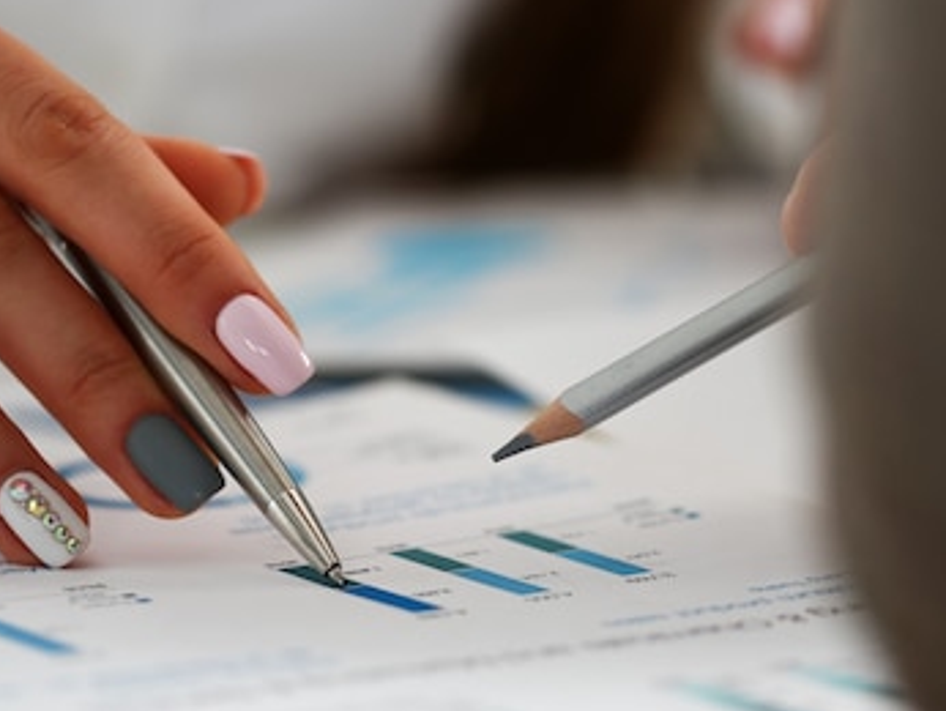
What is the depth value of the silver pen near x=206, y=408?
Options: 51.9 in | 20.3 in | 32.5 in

20.3 in

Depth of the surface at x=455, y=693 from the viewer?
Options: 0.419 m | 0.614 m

0.419 m

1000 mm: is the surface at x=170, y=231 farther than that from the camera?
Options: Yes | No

No

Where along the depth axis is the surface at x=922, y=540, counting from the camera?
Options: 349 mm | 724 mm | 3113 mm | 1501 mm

349 mm

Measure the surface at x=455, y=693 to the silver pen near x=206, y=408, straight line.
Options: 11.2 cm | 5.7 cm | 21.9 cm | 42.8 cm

11.2 cm

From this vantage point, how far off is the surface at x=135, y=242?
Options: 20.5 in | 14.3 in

20.5 in

